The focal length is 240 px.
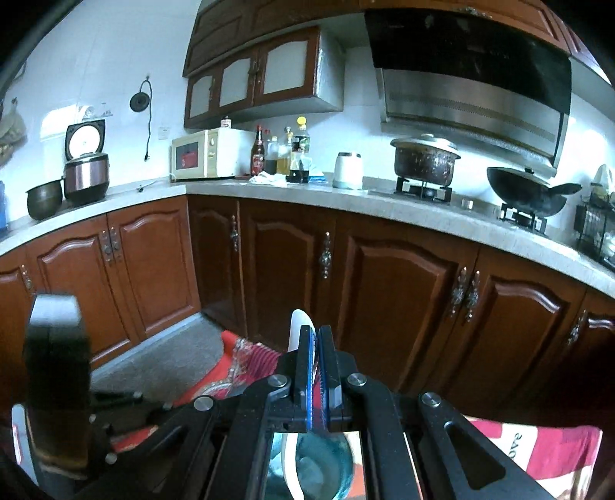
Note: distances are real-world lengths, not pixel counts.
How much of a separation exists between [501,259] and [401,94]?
80.9 cm

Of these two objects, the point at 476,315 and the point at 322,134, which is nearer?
the point at 476,315

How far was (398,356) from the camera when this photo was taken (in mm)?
700

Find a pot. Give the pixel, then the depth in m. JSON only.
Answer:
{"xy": [425, 158], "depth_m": 0.603}

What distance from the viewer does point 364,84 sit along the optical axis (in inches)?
35.75

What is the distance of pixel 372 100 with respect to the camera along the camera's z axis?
925 millimetres

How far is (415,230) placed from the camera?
548 mm

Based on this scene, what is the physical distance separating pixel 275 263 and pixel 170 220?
1.946 feet

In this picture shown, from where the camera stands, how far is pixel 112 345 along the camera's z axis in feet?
2.710

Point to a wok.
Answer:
[531, 192]

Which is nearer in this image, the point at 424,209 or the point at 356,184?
the point at 424,209

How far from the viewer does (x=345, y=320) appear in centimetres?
76.4

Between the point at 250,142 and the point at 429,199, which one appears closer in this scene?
the point at 429,199

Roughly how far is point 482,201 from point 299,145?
2.737 ft

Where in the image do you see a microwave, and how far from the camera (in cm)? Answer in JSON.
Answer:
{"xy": [204, 154], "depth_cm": 109.0}

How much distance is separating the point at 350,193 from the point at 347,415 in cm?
60.9

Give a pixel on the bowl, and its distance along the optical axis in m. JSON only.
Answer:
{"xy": [327, 469], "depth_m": 0.184}

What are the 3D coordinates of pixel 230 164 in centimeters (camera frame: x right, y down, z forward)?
(-43.6, -59.8, 115.5)

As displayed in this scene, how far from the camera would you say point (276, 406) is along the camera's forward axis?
0.236 feet

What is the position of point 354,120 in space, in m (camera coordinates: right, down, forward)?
(0.229, -0.778, 1.014)

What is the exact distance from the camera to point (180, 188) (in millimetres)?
953
